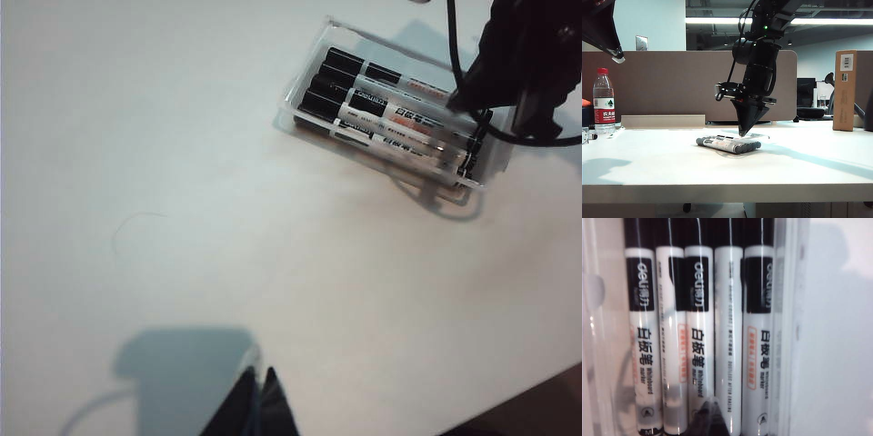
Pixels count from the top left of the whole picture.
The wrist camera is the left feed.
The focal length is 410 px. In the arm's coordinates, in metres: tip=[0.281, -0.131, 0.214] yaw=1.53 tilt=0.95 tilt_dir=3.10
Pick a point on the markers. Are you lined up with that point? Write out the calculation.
Markers: at (382, 109)
Where the gripper would land if it went straight down: (280, 404)
Gap right in the picture ≈ 0.072 m
Gap up in the picture ≈ 0.214 m
Picture right, in the arm's axes = (cos(yaw), sin(yaw)) = (cos(1.53), sin(1.53)) = (0.041, 0.999)
Picture up, in the arm's axes = (-sin(yaw), cos(yaw)) = (-0.999, 0.041)
Move = gap right * picture right + gap up * picture up = 0.072 * (0.041, 0.999) + 0.214 * (-0.999, 0.041) = (-0.211, 0.081) m
New position = tip + move = (0.281, -0.131) + (-0.211, 0.081) = (0.070, -0.050) m
Distance to move = sqrt((-0.211)^2 + 0.081^2) = 0.226 m
Lined up (within 0.02 m)? 0.226 >= 0.02, so no
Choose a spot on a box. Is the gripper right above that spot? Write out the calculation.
Box: at (309, 68)
Where the gripper would land if it went straight down: (280, 404)
Gap right in the picture ≈ 0.015 m
Gap up in the picture ≈ 0.251 m
Picture right, in the arm's axes = (cos(yaw), sin(yaw)) = (cos(1.53), sin(1.53)) = (0.041, 0.999)
Picture up, in the arm's axes = (-sin(yaw), cos(yaw)) = (-0.999, 0.041)
Move = gap right * picture right + gap up * picture up = 0.015 * (0.041, 0.999) + 0.251 * (-0.999, 0.041) = (-0.250, 0.025) m
New position = tip + move = (0.281, -0.131) + (-0.250, 0.025) = (0.031, -0.106) m
Distance to move = sqrt((-0.250)^2 + 0.025^2) = 0.251 m
Lined up (within 0.02 m)? 0.251 >= 0.02, so no
